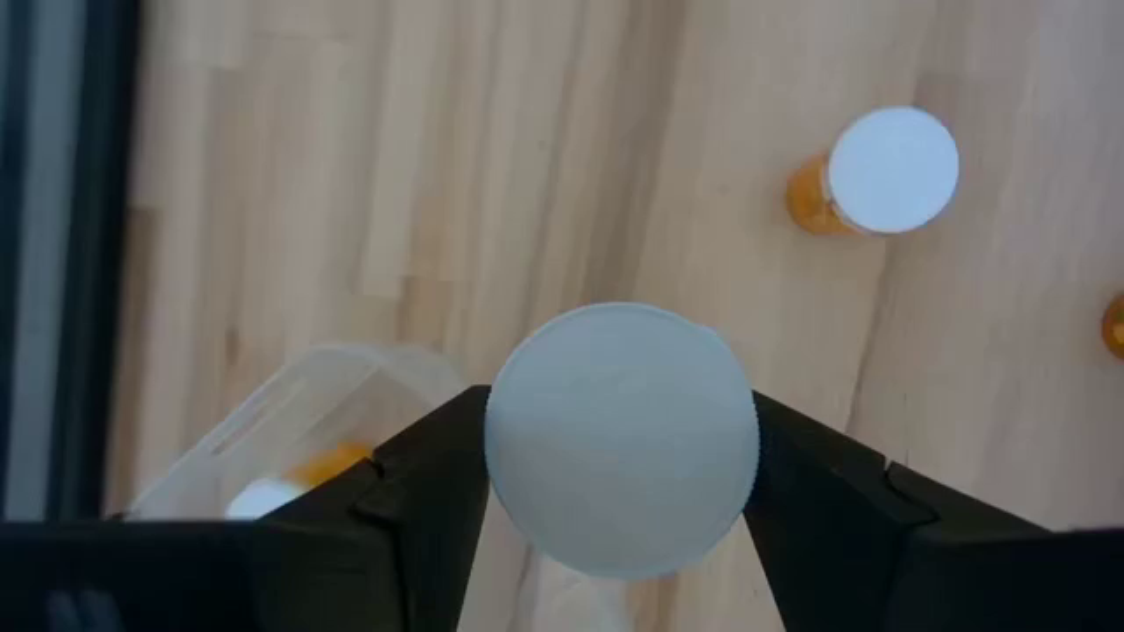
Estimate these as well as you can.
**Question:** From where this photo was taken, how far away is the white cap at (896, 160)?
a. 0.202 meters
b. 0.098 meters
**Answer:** a

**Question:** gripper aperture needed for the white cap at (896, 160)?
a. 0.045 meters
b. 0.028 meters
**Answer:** a

